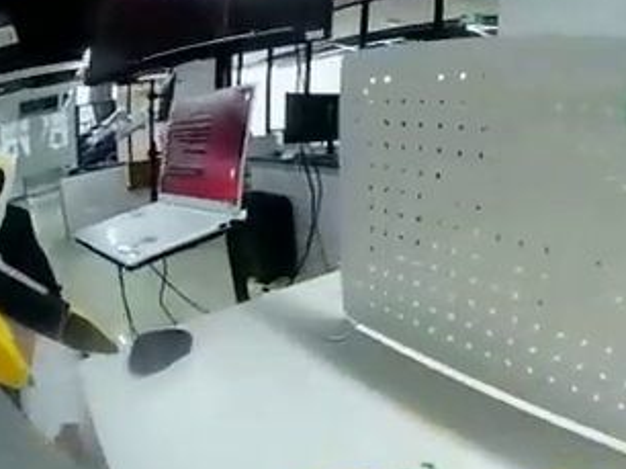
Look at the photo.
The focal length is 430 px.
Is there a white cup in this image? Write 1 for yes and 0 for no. 0
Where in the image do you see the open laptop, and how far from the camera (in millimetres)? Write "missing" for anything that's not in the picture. column 174, row 216, 873 mm
